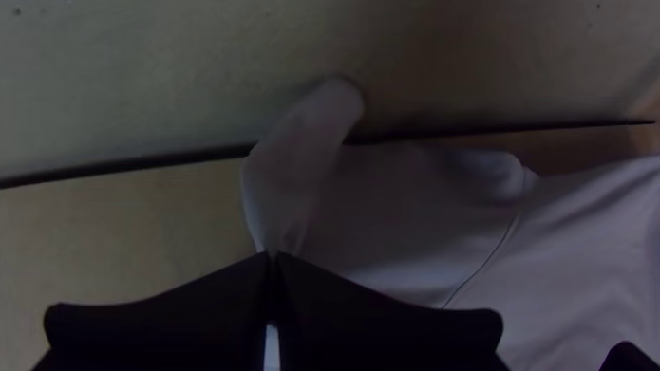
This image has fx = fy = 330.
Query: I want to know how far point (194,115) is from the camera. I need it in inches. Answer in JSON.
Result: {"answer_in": 7.9}
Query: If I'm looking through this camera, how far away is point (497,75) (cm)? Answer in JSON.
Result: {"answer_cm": 22.9}
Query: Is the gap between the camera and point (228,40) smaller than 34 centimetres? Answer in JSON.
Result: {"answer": true}
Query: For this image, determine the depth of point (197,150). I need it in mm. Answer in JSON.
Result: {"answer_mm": 238}
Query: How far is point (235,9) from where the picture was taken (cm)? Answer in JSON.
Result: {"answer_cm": 13.5}
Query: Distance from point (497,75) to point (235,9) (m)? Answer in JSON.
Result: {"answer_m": 0.203}
